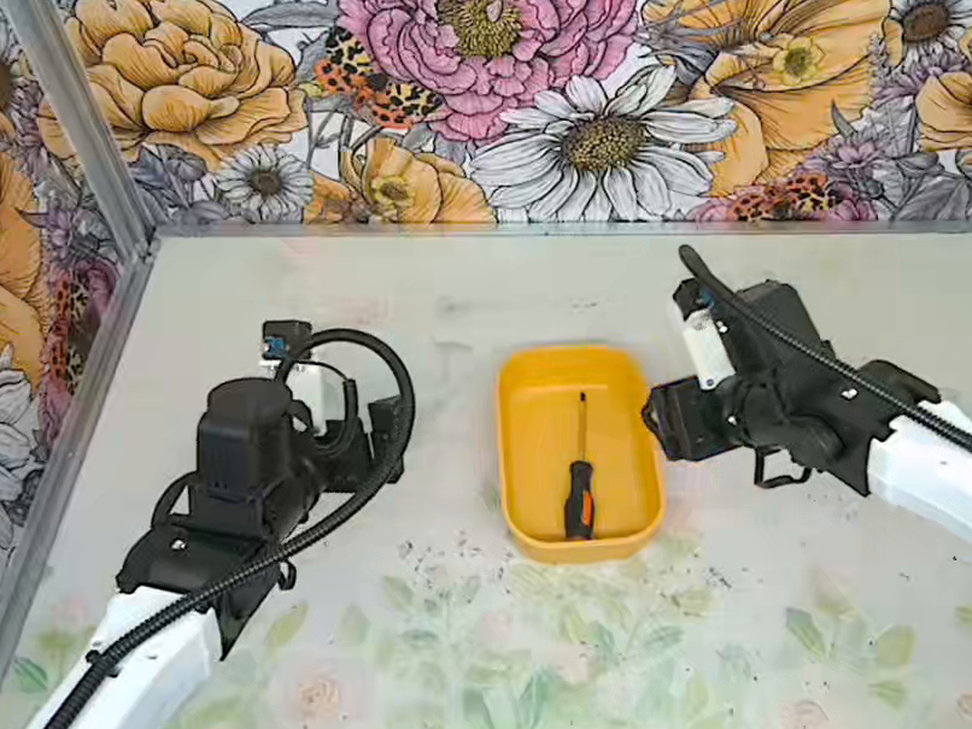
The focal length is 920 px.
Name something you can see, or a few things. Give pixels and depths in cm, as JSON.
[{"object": "orange black handled screwdriver", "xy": [581, 509], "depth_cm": 94.0}]
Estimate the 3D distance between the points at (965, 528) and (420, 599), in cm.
54.2
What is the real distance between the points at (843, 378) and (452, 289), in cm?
68.2
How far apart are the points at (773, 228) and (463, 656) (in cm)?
73.5
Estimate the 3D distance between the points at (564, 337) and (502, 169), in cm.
24.3
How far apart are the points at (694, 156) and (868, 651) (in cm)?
62.6
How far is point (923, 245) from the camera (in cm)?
124.4
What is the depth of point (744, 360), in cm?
67.4
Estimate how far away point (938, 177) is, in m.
1.228
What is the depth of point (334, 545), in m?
0.952
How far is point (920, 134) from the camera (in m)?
1.173
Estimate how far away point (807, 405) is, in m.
0.616
